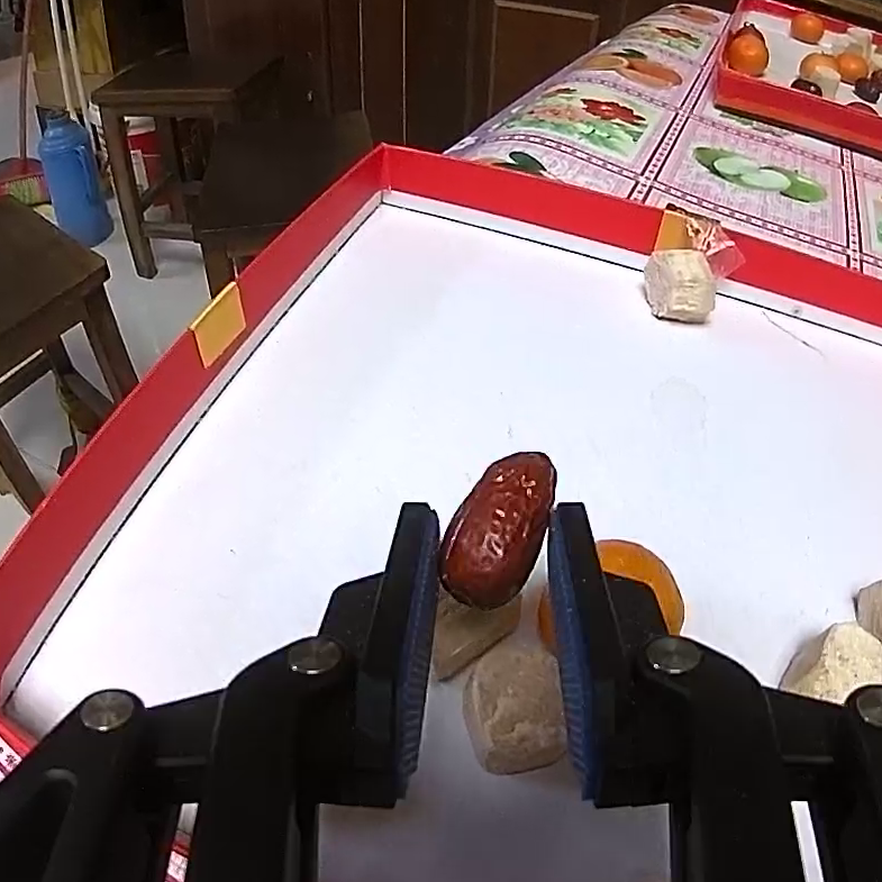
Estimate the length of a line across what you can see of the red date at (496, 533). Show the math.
Real size ≈ 3.1 cm
Edges: (463, 602), (538, 451)
Size in the image = √((538 - 463)² + (602 - 451)²) = 169 px
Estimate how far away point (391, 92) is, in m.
1.504
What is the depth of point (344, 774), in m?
0.068
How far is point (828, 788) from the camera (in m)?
0.064
